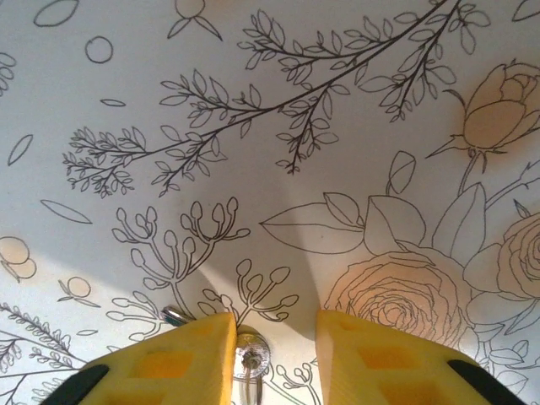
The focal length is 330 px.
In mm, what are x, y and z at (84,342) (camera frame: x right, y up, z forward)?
(-57, -43, 99)

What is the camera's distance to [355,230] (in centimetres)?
8.2

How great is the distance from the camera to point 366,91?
0.072 meters

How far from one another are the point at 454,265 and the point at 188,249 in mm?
69

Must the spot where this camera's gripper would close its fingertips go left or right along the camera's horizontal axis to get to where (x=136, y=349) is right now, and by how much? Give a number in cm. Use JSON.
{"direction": "left", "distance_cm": 3.0}

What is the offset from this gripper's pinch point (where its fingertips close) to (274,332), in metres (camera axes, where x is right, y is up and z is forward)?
(-0.001, -0.002, 0.001)

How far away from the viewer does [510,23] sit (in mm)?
66

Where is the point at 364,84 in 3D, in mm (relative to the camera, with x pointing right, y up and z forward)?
(20, 26, 72)

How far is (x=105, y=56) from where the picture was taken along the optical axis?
0.240 ft

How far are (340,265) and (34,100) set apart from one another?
0.085 metres

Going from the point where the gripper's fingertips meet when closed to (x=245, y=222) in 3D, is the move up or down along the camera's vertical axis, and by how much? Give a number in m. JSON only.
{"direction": "up", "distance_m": 0.031}

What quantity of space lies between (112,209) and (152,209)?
0.011m

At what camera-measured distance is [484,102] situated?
0.233 ft

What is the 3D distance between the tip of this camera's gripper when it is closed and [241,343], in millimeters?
12

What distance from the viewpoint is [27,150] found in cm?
8.1

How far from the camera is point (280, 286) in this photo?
8.9 centimetres

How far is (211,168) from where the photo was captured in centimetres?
8.0

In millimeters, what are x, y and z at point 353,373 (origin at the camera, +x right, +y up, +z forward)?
(15, -32, 60)

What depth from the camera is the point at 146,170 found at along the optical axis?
81 millimetres

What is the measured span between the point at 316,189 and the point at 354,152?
12 millimetres

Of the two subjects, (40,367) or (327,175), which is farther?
(40,367)

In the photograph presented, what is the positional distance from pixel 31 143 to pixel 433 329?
116 mm

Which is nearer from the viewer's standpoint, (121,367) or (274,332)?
(121,367)

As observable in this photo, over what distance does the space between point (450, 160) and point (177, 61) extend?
2.59 inches
